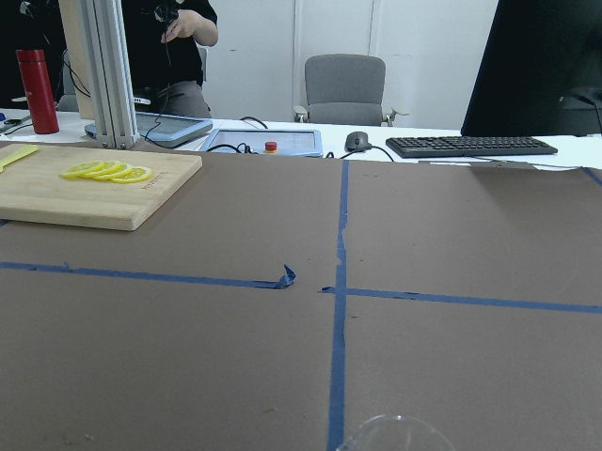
camera depth of the spot at pixel (397, 47): 96.4in
farther from viewpoint the spot at pixel (315, 134) vs the spot at pixel (462, 331): The spot at pixel (315, 134)
the spot at pixel (380, 105) observed depth: 94.7in
closest between the spot at pixel (340, 163) and the spot at pixel (190, 401): The spot at pixel (190, 401)
depth at the spot at pixel (16, 241): 18.5in
d(the spot at pixel (16, 241), the spot at pixel (190, 401)): 12.3in
est. distance the spot at pixel (380, 105) to the spot at pixel (397, 47): 14.1in
